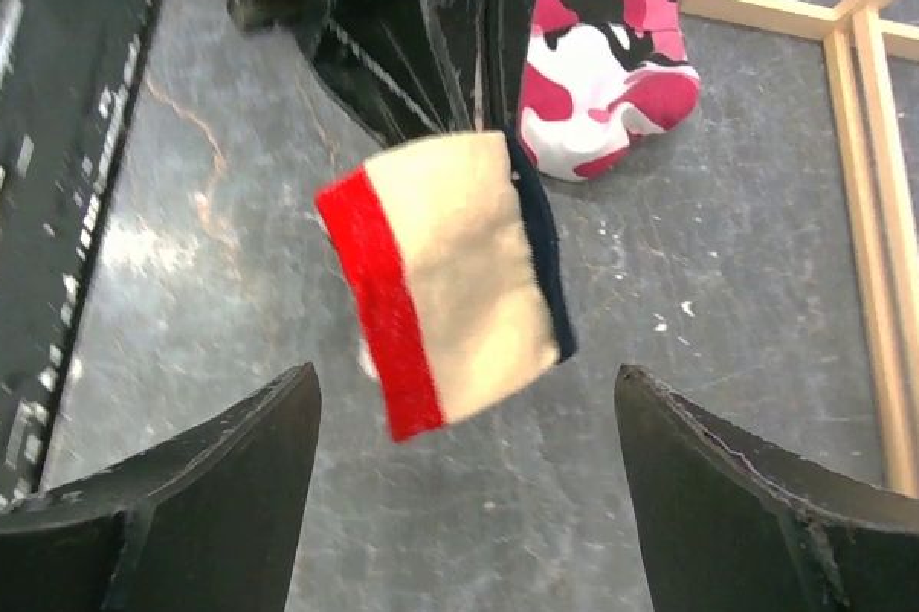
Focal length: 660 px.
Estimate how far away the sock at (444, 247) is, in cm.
18.1
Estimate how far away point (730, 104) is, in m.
0.485
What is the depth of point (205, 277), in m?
0.357
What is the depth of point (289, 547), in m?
0.125
